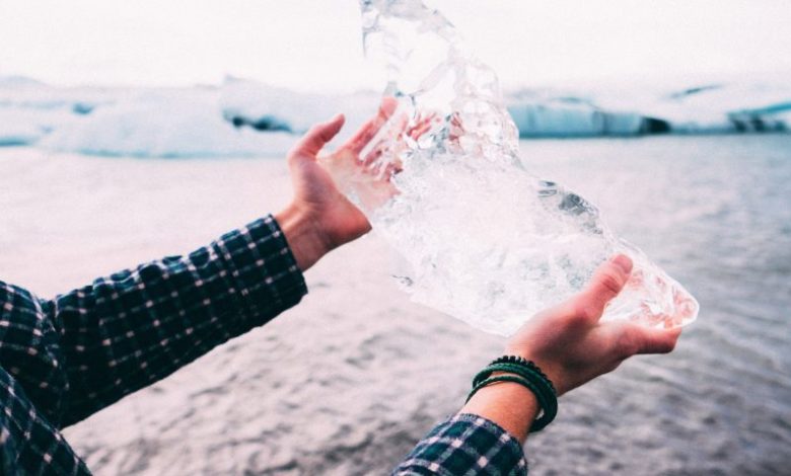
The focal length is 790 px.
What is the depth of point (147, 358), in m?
0.787
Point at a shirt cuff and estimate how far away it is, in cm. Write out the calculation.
Location: (261, 271)
Opposite edges: (250, 223), (271, 318)
Size in pixels = √((271 - 250)² + (318 - 223)²) = 97 px
True size ≈ 10.2 cm
Depth = focal length · true size / size in pixels = 790 · 10.2 / 97 = 83.1 cm
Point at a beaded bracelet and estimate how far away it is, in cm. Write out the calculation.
Location: (524, 379)
Opposite edges: (488, 365), (557, 406)
Size in pixels = √((557 - 488)² + (406 - 365)²) = 80 px
True size ≈ 6.7 cm
Depth = focal length · true size / size in pixels = 790 · 6.7 / 80 = 66.2 cm
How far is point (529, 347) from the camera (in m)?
0.682
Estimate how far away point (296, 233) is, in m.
0.866
